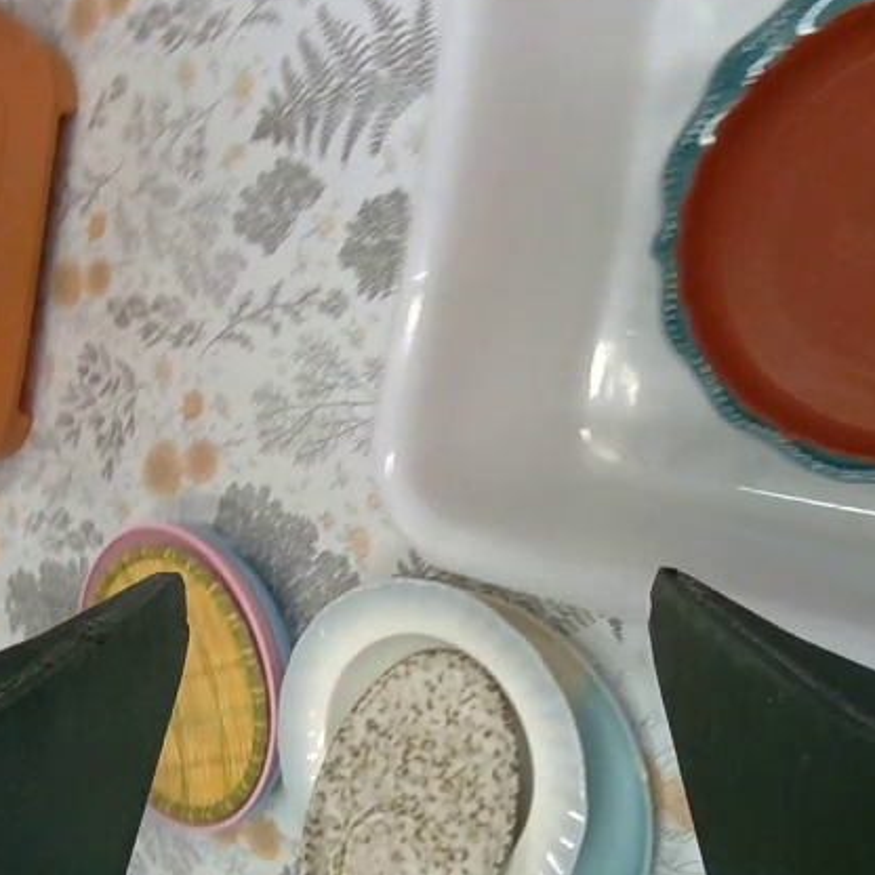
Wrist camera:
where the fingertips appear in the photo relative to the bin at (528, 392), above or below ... Below
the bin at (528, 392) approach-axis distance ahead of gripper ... 7.3 inches
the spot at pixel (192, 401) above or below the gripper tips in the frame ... Above
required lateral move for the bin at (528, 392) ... Right
